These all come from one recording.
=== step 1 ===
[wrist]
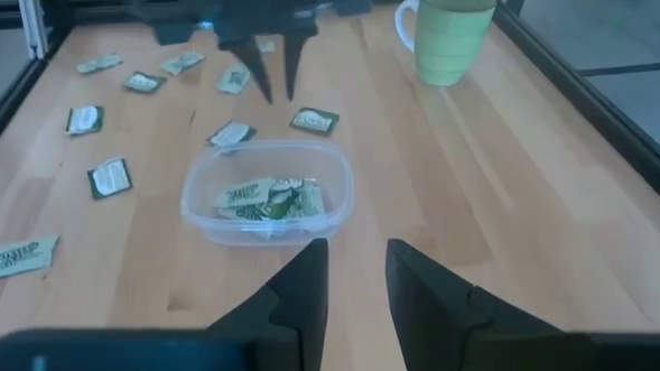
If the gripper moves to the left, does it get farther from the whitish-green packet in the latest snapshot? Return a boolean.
False
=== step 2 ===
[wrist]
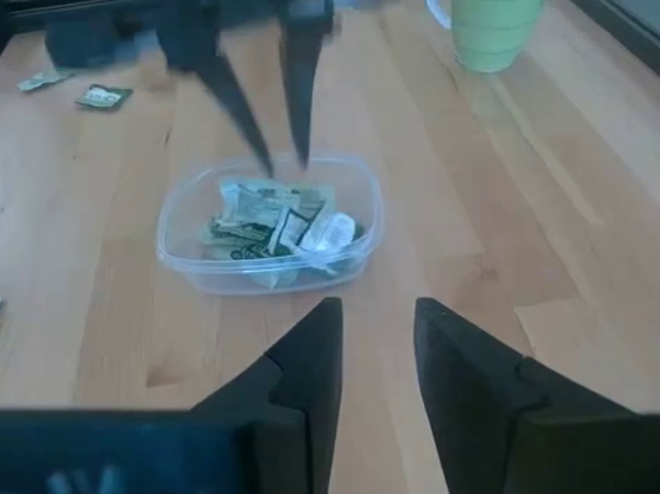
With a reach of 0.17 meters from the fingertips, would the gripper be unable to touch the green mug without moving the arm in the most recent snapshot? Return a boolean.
True
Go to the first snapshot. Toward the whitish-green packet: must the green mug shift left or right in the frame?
Left
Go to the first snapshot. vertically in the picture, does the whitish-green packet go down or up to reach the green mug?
Up
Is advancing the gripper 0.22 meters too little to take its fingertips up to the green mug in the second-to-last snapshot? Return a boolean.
True
